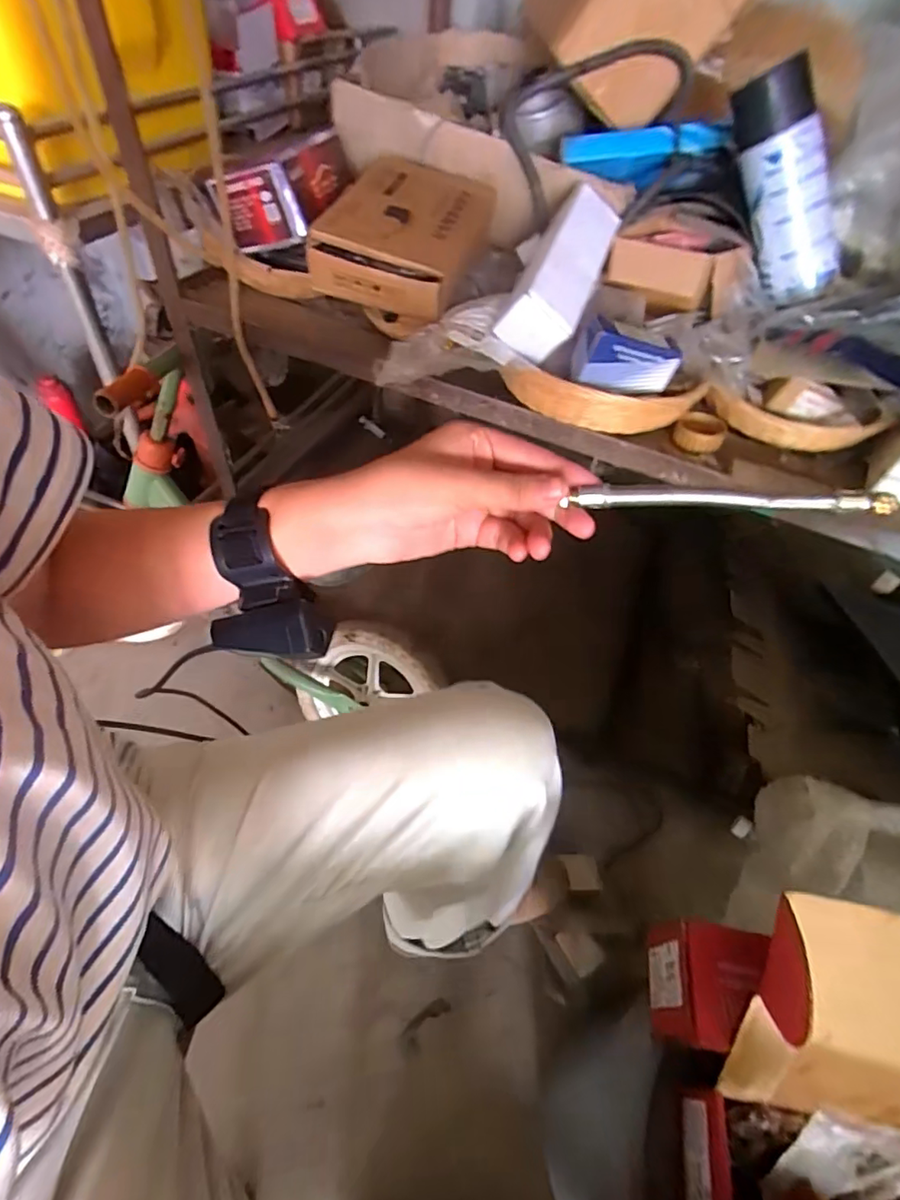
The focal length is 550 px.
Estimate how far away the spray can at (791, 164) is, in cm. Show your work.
Opposite edges: (767, 70), (810, 297)
Actual span ~ 22.9 cm
Apparent span = sqrt((810 - 767)**2 + (297 - 70)**2) = 231 px
Depth = focal length * actual span / apparent span = 550 * 22.9 / 231 = 54.5 cm
